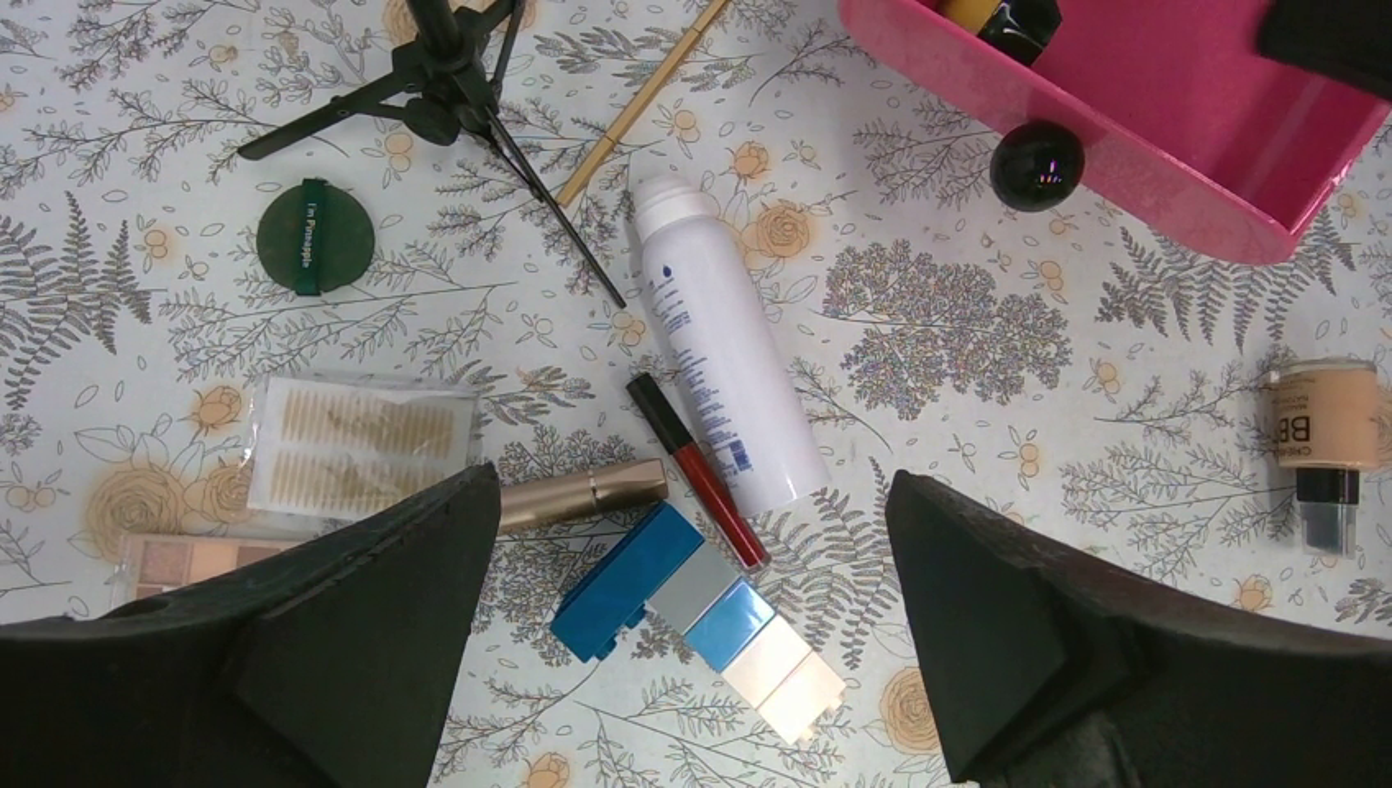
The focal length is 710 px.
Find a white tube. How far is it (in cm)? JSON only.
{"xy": [703, 296], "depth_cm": 30.1}
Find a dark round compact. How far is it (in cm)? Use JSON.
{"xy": [1036, 160], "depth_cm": 23.9}
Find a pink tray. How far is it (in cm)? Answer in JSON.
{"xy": [1225, 135], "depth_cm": 25.8}
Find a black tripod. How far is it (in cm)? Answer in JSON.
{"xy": [437, 64], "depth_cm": 26.7}
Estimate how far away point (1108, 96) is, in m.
0.257
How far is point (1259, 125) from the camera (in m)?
0.255
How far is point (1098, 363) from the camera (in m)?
0.361
